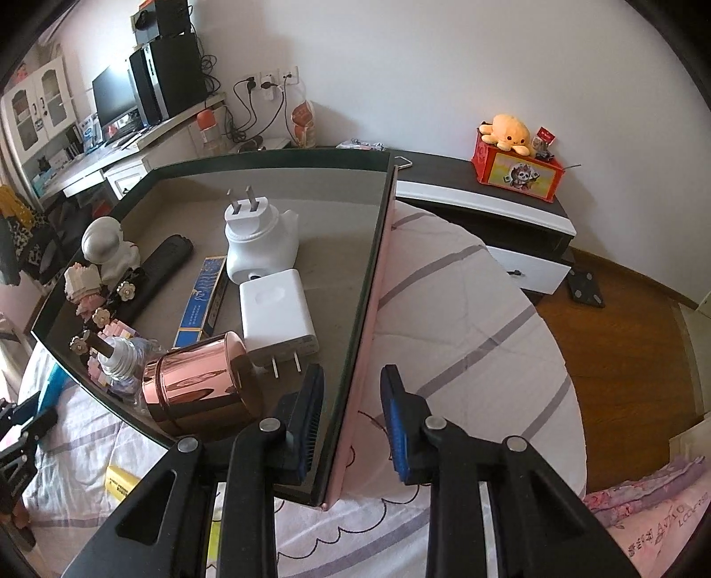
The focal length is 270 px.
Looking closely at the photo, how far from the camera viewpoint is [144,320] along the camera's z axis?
6.95 inches

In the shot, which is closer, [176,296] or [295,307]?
[295,307]

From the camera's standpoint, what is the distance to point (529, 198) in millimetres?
803

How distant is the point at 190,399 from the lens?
0.103m

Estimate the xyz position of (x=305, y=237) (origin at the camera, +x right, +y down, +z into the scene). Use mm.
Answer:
(-36, -55, 218)

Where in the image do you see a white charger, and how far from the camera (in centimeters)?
[278,311], 14.9 centimeters

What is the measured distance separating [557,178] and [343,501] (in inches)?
44.17

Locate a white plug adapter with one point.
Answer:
(260, 245)

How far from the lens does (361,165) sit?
0.694ft

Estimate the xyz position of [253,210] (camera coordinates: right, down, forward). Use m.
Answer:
(-0.059, -0.057, 0.154)

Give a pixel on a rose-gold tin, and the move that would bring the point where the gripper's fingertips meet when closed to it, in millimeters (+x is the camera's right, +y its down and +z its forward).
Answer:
[200, 391], offset (-67, 2, -24)

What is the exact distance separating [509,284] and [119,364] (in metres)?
0.259

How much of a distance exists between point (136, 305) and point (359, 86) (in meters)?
1.080

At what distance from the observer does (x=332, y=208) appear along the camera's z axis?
0.239 m

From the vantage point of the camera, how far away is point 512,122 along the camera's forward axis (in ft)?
2.126

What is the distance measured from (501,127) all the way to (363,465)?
1015 mm

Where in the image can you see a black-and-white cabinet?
(511, 200)

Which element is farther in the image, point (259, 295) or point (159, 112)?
point (159, 112)

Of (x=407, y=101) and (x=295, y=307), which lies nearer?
(x=295, y=307)

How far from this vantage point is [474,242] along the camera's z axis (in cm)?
21.3

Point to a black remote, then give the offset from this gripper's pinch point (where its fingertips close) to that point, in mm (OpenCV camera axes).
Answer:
[160, 271], offset (-164, -65, 65)

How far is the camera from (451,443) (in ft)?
0.213
